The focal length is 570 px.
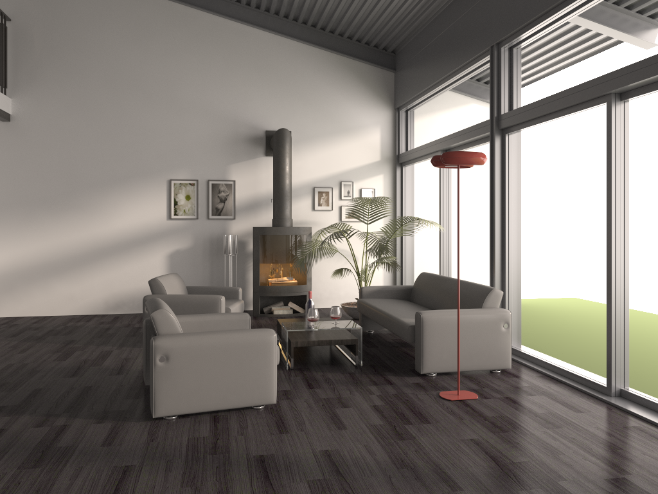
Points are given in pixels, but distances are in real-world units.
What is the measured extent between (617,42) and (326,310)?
516 cm

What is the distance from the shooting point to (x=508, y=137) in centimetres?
565

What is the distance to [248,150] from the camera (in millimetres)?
8461

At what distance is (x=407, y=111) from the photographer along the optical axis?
8.79m

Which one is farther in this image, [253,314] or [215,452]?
[253,314]

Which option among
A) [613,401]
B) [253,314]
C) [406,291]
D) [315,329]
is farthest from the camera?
[253,314]

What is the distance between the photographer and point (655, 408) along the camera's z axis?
381 centimetres

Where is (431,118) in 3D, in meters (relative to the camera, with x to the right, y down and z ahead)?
(1.62, -1.68, 9.01)

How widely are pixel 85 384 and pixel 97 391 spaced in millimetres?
236

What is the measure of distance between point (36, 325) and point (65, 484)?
16.5 feet

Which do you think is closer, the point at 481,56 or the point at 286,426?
the point at 286,426

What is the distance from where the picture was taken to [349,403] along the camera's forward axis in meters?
4.04

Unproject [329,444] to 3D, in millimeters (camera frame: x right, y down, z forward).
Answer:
(2, 1266, 3282)

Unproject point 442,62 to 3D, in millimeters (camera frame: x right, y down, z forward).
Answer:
(1393, -1991, 6996)

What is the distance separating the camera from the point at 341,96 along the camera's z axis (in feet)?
28.7

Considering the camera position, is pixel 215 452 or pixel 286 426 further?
pixel 286 426

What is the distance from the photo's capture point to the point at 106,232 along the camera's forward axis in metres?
8.08

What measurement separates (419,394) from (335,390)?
2.08 ft

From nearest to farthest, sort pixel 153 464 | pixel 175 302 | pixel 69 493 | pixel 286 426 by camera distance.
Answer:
pixel 69 493 < pixel 153 464 < pixel 286 426 < pixel 175 302

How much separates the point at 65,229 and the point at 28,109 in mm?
1731

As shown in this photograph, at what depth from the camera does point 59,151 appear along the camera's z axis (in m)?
7.96

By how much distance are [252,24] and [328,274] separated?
3.88 m

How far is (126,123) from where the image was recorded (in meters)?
8.13
